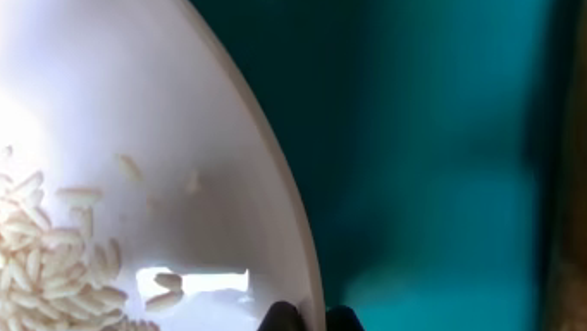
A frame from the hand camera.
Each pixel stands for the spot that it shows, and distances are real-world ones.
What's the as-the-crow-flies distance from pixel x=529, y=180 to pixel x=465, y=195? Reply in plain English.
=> The estimated distance from pixel x=465, y=195 to pixel x=529, y=180 is 11 millimetres.
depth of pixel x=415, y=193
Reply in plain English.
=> Measured from the camera, pixel x=415, y=193 is 96 millimetres away.
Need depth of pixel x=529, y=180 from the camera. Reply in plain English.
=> Along the camera's viewing axis, pixel x=529, y=180 is 95 millimetres out.
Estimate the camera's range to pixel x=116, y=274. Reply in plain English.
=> Seen from the camera, pixel x=116, y=274 lies at a depth of 96 millimetres.
